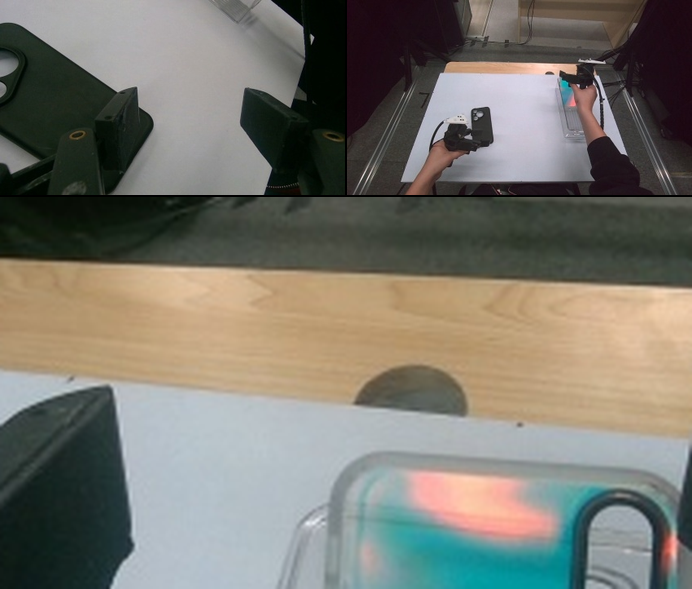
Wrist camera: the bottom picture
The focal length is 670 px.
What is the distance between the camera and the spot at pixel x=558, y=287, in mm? 324 millimeters
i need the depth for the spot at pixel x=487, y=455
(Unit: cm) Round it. 24 centimeters
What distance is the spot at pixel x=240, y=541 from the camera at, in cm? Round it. 24 centimeters
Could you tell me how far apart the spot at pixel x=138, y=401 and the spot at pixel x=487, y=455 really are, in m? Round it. 0.15 meters
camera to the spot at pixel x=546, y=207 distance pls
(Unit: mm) 1392 millimeters
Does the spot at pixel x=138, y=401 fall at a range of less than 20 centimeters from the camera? Nope
